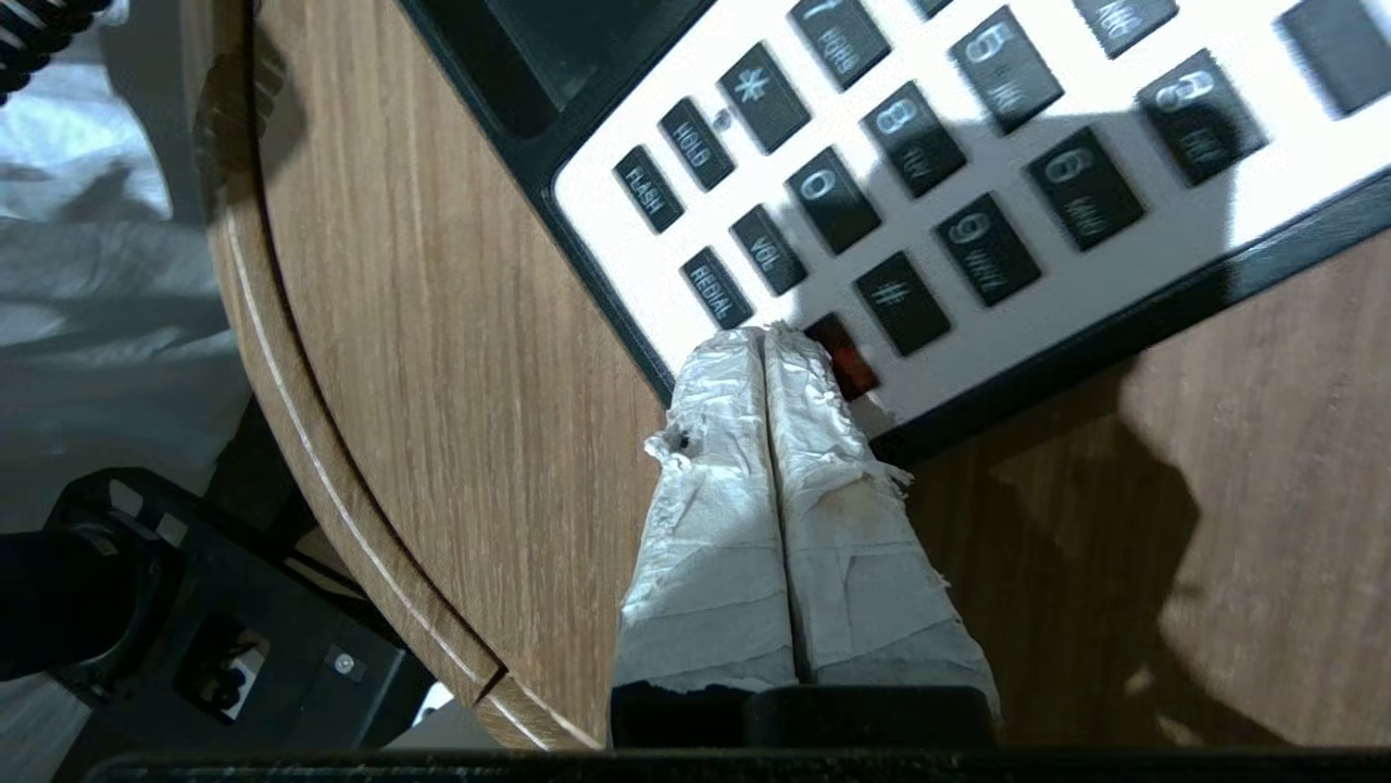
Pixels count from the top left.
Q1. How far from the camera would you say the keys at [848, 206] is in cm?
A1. It's 10.9 centimetres away.

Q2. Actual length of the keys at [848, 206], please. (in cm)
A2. It comes to about 1.4 centimetres.

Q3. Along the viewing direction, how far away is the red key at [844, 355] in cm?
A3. 11.6 centimetres, roughly.

